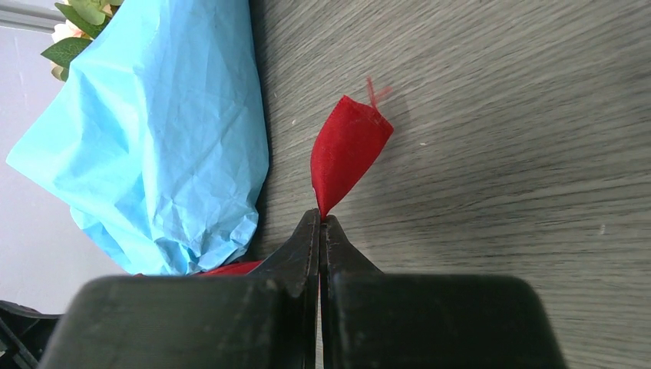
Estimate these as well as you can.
The spot at (x=610, y=263) appears at a camera distance of 9.8 centimeters.
In camera coordinates, the spot at (x=467, y=134) has a depth of 12.5 centimeters.
From where the picture was taken, the spot at (x=460, y=127) is about 12.6 centimeters away.
The direct distance between the spot at (x=467, y=134) and the spot at (x=501, y=23) works out to 3.9 centimeters.
From the lens, the spot at (x=298, y=207) is about 20.4 centimeters away.
In this image, the spot at (x=1, y=215) is behind the spot at (x=189, y=257) by roughly 29.2 centimeters.
The distance from the spot at (x=189, y=257) to the spot at (x=610, y=263) is 20.3 centimeters.
The photo places the spot at (x=501, y=23) at a depth of 11.2 centimeters.
